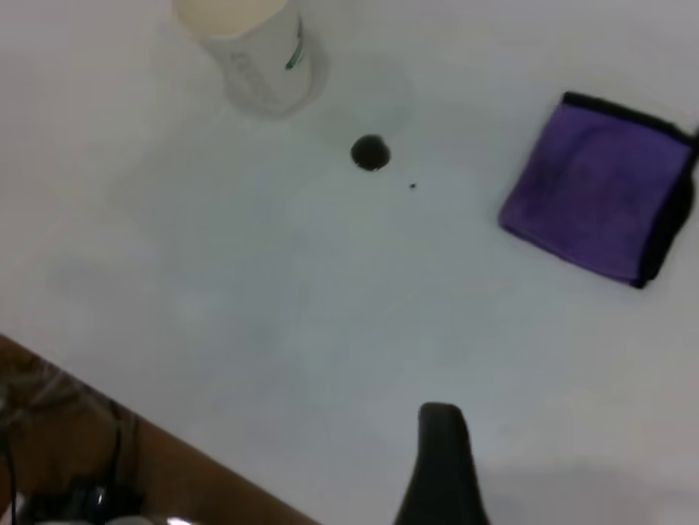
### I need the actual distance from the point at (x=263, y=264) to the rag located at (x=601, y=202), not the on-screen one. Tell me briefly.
Looks like 24.7 cm.

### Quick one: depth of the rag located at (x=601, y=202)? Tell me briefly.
46.9 cm.

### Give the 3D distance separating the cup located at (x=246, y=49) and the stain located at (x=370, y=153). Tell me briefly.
About 12.6 cm, straight-line.

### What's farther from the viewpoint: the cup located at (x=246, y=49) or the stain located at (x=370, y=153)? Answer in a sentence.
The stain is deeper.

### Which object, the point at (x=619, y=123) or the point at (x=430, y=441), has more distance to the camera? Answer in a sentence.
The point at (x=619, y=123) is deeper.

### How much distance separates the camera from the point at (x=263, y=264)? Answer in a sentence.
The point at (x=263, y=264) sits about 50.4 cm away.

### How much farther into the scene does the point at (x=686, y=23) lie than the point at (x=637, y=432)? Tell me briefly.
Estimated 8.8 cm.

